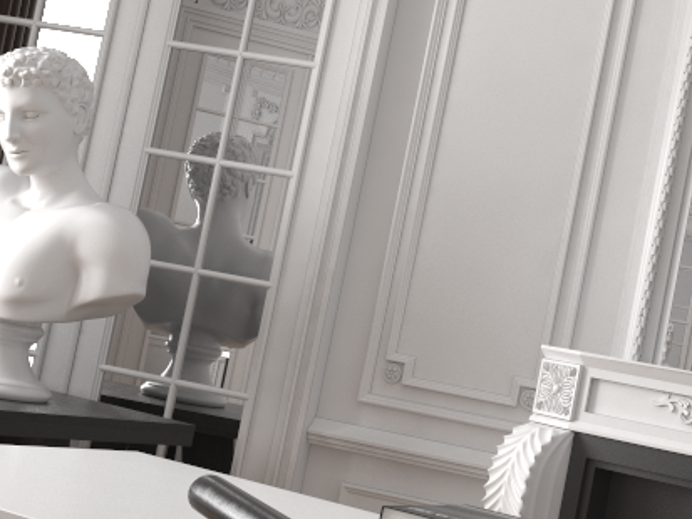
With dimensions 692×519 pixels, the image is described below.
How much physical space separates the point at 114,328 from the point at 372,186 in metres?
0.89

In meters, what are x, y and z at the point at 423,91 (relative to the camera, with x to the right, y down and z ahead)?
(0.23, -0.50, 4.38)

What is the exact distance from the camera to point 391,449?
167 inches

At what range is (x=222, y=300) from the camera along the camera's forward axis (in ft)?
14.7

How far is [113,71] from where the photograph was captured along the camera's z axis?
184 inches

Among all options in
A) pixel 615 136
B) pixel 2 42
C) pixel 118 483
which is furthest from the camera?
pixel 2 42

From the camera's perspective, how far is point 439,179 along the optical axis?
434cm

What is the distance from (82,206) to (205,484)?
259cm

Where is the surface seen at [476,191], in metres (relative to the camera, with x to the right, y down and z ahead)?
(0.38, -0.20, 4.30)

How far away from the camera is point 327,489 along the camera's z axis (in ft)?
14.3

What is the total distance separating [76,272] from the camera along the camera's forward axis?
3.93m

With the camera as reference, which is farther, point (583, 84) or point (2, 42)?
point (2, 42)

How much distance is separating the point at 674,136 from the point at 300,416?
52.5 inches

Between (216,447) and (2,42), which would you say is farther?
(2,42)

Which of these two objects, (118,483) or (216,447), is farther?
(216,447)

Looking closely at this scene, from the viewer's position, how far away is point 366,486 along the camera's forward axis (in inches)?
170

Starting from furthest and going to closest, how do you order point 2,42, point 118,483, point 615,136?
point 2,42
point 615,136
point 118,483

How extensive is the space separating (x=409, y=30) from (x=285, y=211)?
0.65 m

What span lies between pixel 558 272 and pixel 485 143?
444 millimetres

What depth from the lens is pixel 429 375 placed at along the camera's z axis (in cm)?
429

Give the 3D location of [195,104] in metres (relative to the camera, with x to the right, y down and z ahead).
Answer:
(-0.45, -0.47, 4.57)

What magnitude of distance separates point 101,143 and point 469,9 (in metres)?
1.20

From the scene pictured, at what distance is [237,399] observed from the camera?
4.42m
